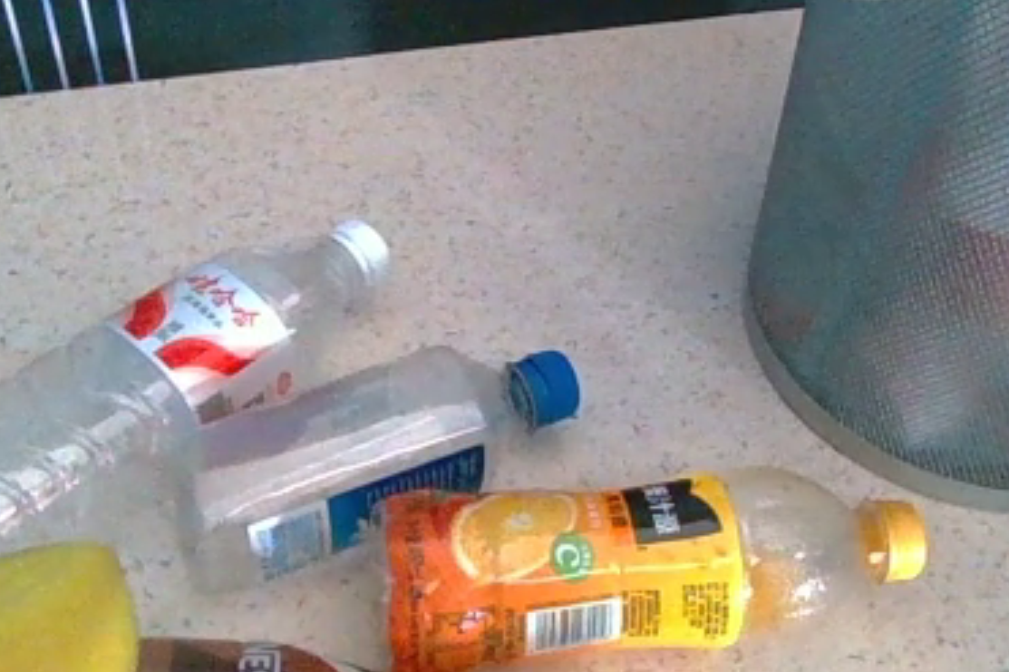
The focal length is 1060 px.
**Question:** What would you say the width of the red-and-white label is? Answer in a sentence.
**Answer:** I'd put it at 2.3 inches.

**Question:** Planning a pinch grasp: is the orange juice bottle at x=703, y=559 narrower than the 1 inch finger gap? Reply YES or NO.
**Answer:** NO

